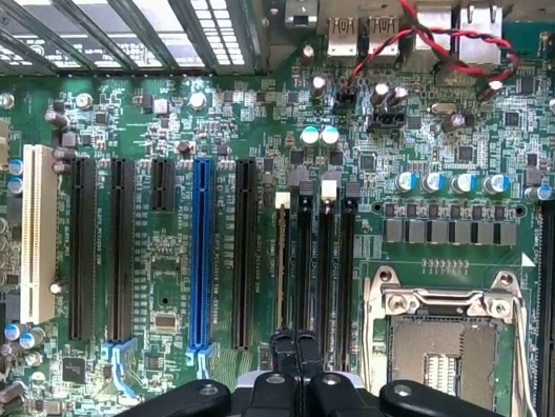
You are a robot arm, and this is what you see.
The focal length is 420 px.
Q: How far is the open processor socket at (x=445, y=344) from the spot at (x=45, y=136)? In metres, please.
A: 0.222 m
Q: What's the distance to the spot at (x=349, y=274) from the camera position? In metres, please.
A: 0.194 m
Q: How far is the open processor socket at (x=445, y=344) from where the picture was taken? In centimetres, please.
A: 19.4 cm
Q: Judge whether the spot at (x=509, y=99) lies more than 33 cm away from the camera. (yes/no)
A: No
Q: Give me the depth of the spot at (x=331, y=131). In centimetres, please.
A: 19.4 cm
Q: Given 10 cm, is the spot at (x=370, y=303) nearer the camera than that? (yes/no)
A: No
